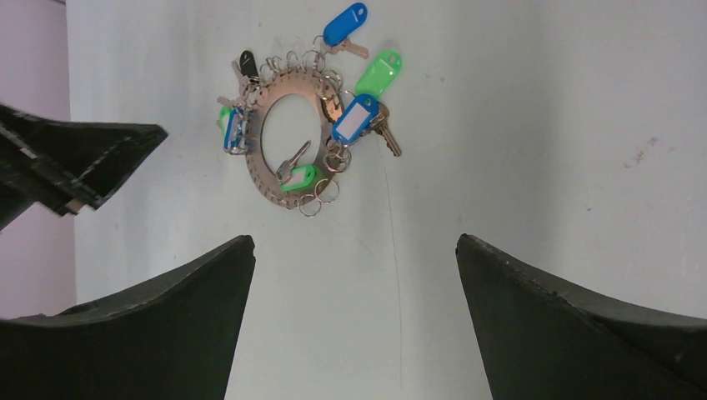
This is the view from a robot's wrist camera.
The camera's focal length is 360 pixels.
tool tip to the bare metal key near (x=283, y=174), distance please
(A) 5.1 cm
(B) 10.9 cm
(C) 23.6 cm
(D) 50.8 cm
C
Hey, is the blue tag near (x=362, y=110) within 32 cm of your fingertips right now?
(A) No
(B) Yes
B
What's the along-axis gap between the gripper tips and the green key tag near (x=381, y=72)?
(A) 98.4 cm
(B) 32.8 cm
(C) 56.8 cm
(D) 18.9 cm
D
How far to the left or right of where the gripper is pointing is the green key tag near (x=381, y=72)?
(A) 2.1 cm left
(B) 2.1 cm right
B
